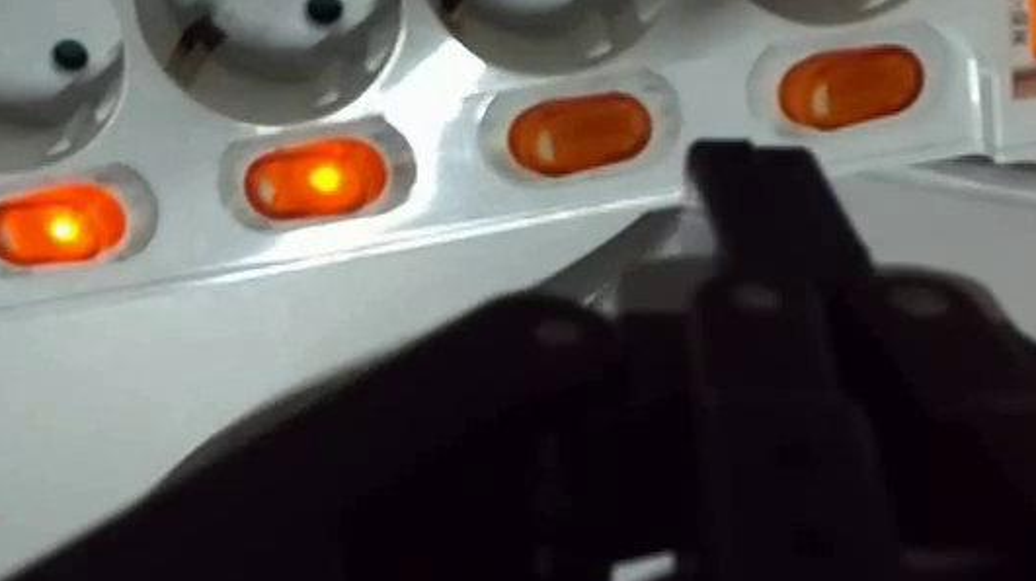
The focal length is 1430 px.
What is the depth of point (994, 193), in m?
0.266
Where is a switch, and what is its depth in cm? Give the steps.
Pixel: (849, 86)
Edge pixels: (777, 99), (924, 78)
Apparent size = sqrt((924 - 777)**2 + (99 - 78)**2) = 148 px
Real size ~ 2.3 cm
Depth = focal length * real size / apparent size = 1430 * 2.3 / 148 = 22.2 cm
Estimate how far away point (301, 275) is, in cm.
28.0
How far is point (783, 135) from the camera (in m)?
0.222
